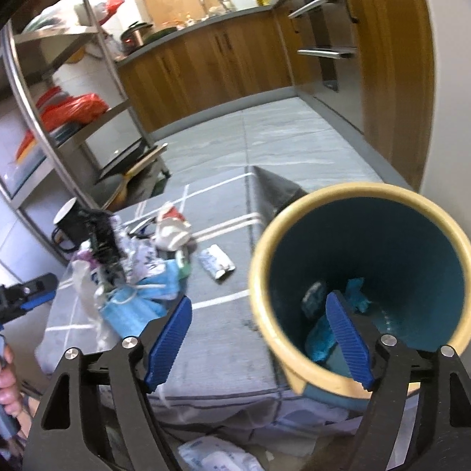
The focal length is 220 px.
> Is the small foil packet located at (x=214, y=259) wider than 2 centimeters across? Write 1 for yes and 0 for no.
1
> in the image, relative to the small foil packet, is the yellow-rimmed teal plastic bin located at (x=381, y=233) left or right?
right
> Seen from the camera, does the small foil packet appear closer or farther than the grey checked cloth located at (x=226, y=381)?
farther
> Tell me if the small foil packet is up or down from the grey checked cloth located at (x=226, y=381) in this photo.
up
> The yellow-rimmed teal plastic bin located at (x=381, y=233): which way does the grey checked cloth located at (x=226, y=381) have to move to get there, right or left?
right
